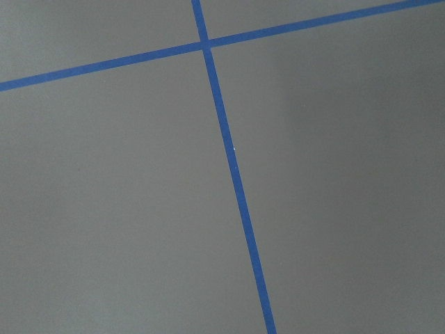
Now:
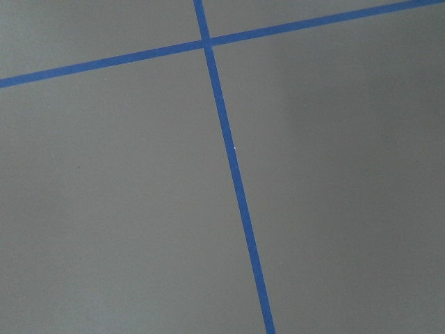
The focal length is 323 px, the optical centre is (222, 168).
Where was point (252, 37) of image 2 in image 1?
[251, 38]
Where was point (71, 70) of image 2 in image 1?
[71, 73]
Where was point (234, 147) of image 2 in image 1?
[234, 148]
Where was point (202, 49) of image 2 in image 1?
[201, 51]
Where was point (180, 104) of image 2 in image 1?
[179, 105]
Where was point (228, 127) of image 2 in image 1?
[227, 128]
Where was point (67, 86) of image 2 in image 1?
[66, 89]
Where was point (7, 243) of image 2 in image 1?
[9, 246]
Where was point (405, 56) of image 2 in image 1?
[403, 56]
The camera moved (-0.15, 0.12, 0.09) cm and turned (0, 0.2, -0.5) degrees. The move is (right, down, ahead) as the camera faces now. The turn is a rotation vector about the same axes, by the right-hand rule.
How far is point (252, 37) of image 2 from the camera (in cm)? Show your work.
In image 1: (251, 38)
Lens distortion: small
With the camera's turn undone = (251, 38) rotated by (0, -0.2, 0.5) degrees = (251, 38)
Shift in x = 251 - 252 = -1 px, too small to triangulate
Depth by eye ~ 38.1 cm
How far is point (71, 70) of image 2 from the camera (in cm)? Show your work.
In image 1: (71, 73)
Lens distortion: small
With the camera's turn undone = (71, 73) rotated by (0, -0.2, 0.5) degrees = (70, 72)
Shift in y = 72 - 70 = 2 px, too small to triangulate
Depth by eye ~ 37.2 cm
